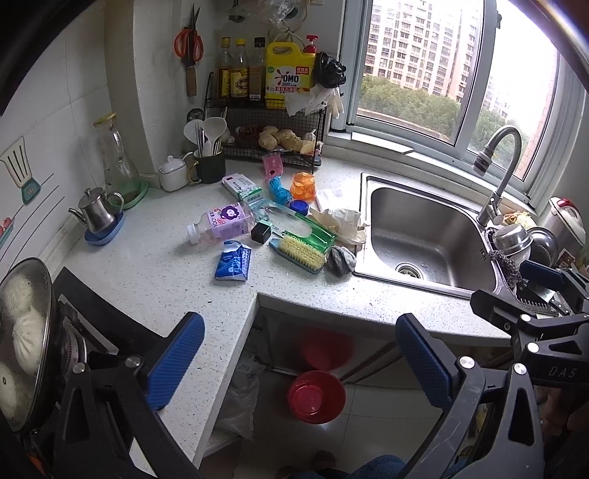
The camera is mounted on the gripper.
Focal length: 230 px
Input: Say the depth of the toppled purple-label bottle near column 224, row 221. Roughly is fine.
Output: Around 41 centimetres
Input: The blue crumpled carton near column 233, row 261 from the scrub brush near column 299, row 250, distance? Roughly is fine.
Output: Around 12 centimetres
Input: How far do you reckon pixel column 237, row 405 is from the orange cup near column 303, row 185? Roughly is fine.
Output: Around 83 centimetres
Input: depth check: the green package near column 303, row 228 beyond the grey rag near column 341, row 258?
Output: Yes
Input: Where along the depth axis is the blue crumpled carton near column 233, row 261, counting from the camera? Roughly is fine.
Output: Around 38 centimetres
Input: Where along the depth axis is the orange cup near column 303, row 185, counting from the camera? Roughly is fine.
Output: Around 51 centimetres
